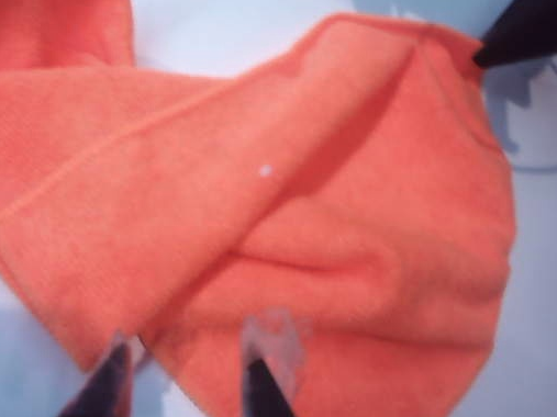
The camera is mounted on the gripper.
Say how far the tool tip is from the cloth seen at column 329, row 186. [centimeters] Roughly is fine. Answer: 15 cm
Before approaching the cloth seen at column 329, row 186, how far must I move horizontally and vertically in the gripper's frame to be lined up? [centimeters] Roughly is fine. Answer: right: 5 cm, down: 4 cm
